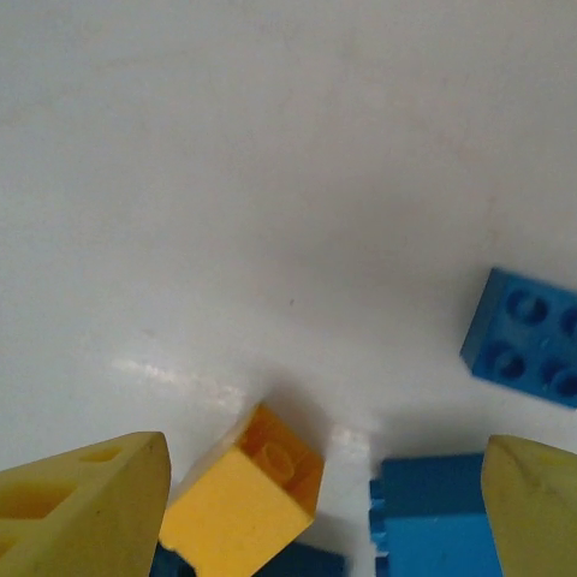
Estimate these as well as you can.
Prompt: If you kept only the pixel columns with index below width / 2, would the blue plastic bricks still be visible?
Response: no

Prompt: To keep a napkin apart from the blue plastic bricks, which side of the photo, left or right, should it be placed on?
Response: left

